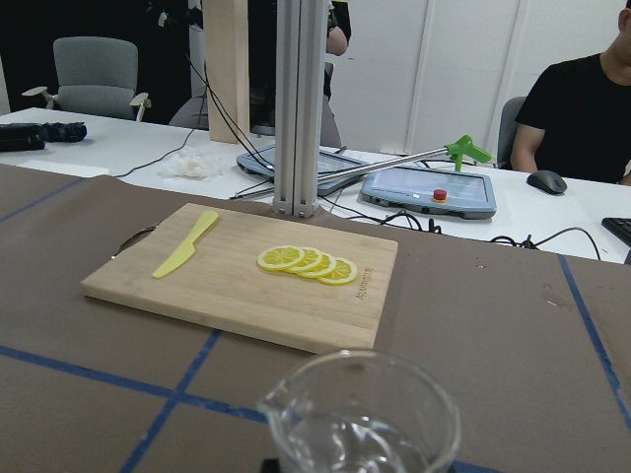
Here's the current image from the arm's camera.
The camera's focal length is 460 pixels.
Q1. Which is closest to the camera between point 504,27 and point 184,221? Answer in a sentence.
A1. The nearer one is point 184,221.

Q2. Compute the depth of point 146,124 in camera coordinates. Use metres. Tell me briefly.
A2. Estimated at 1.50 metres.

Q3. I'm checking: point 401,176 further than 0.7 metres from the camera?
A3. yes

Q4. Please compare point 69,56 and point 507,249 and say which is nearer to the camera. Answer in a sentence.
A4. The nearer one is point 507,249.

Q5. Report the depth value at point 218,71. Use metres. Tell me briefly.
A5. Estimated at 1.30 metres.

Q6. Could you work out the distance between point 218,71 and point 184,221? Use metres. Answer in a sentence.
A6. It comes to 0.79 metres.

